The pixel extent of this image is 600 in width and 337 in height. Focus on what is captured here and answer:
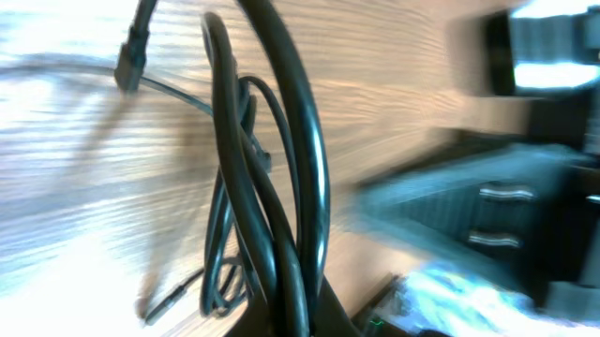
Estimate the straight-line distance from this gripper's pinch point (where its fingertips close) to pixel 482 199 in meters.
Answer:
0.086

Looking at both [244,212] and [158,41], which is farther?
[158,41]

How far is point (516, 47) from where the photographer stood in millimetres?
137

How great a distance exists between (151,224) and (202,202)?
0.043 metres

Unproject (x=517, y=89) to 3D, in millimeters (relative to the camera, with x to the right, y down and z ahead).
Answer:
(103, -38, 144)

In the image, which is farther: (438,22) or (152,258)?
(438,22)

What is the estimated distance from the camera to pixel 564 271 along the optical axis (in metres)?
0.123

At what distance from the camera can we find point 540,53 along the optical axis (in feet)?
0.425

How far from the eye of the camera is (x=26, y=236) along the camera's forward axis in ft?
0.545

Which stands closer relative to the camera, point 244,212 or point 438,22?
point 244,212

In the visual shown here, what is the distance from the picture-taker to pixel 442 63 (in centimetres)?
62.3

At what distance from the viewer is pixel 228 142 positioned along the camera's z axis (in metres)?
0.070

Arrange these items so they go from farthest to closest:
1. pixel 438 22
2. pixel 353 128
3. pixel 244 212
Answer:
pixel 438 22 > pixel 353 128 > pixel 244 212

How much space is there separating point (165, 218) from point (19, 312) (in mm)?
91

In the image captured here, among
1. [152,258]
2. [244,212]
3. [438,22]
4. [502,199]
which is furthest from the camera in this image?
[438,22]

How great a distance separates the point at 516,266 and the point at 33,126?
246 millimetres

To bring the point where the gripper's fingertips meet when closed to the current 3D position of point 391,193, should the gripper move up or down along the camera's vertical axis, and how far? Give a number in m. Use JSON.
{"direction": "up", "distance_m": 0.024}

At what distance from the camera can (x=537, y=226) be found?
0.127 meters

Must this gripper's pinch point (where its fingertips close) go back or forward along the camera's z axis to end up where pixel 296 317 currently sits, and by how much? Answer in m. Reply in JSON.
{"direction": "back", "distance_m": 0.034}

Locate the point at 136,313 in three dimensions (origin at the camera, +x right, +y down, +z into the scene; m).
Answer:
(-0.121, 0.106, 0.222)

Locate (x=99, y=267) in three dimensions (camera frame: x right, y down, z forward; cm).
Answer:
(-13.2, 6.4, 19.7)

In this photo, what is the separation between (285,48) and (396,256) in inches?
24.32

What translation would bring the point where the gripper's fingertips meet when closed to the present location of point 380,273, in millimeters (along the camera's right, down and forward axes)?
(148, 161, 470)

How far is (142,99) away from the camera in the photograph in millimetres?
199

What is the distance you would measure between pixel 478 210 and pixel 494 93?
0.067 metres

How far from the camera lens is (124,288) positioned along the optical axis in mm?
212
